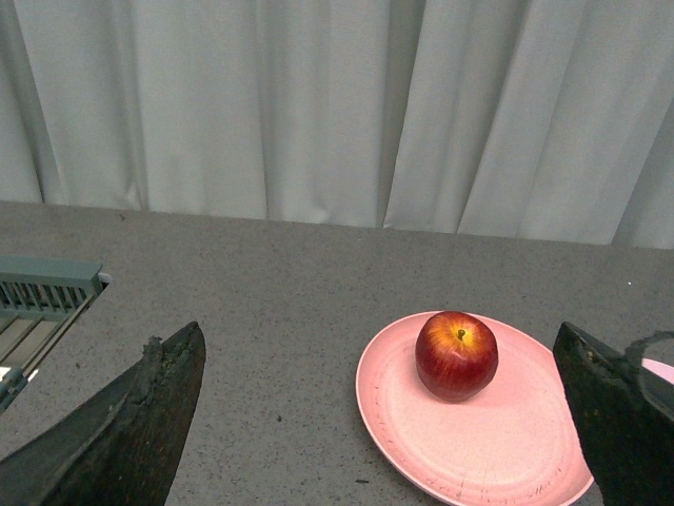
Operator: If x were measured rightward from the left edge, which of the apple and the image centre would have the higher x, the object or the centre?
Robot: the object
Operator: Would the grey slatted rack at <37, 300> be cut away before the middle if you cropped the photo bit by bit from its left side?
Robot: yes
